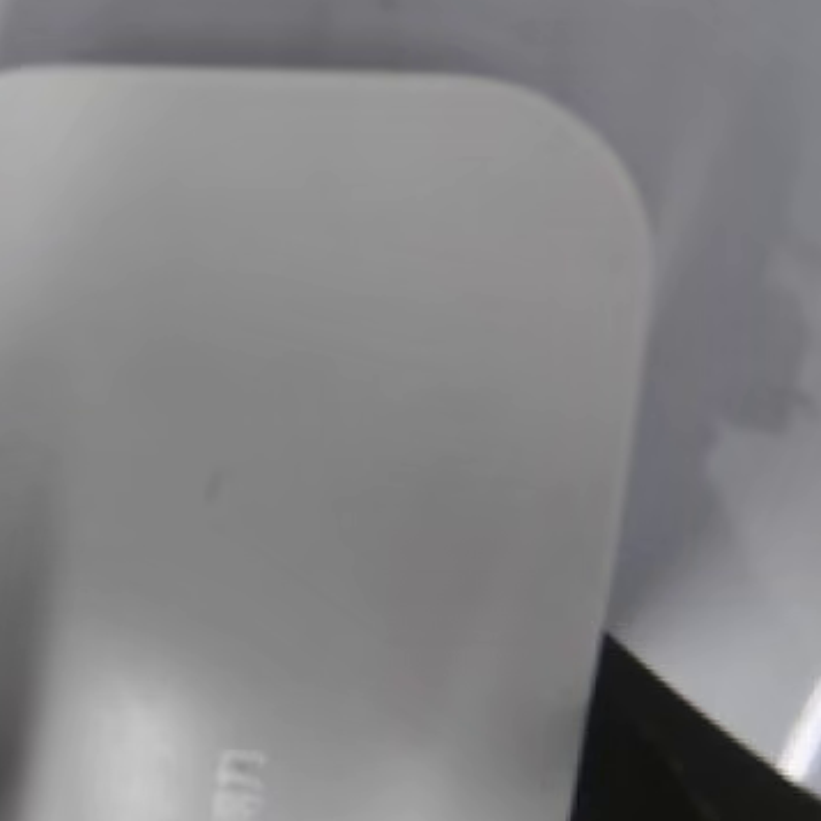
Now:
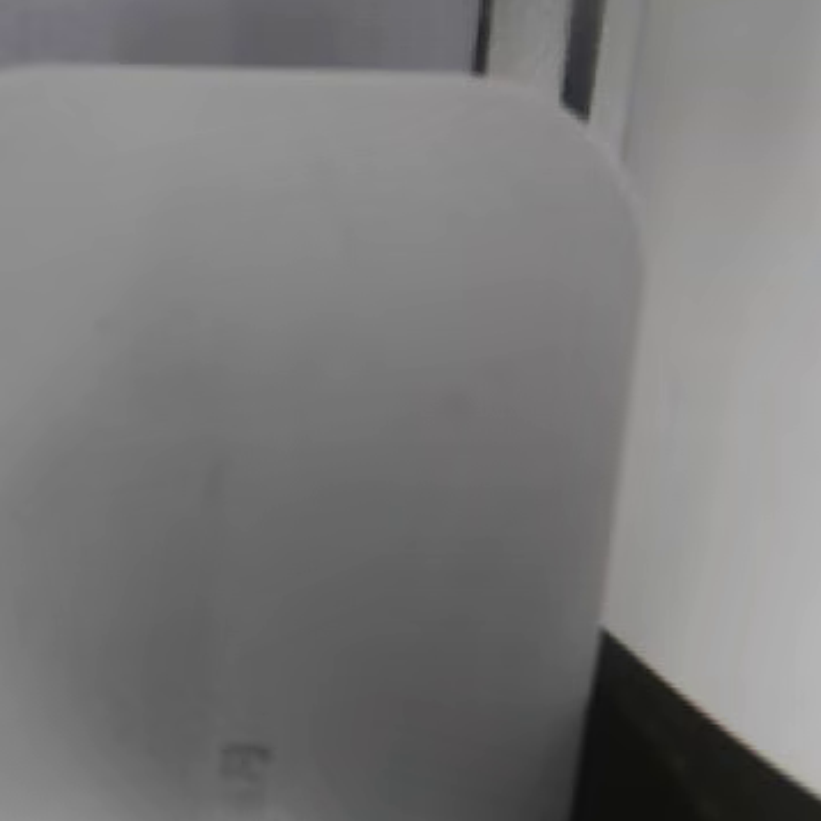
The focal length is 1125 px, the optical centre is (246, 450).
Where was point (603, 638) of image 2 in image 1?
on the gripper
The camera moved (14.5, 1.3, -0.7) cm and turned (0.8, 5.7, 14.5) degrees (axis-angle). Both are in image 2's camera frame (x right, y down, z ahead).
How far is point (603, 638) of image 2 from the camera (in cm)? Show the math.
Match in image 1: it moves with the camera, so can't triangulate
Depth by eye ≈ 10.5 cm
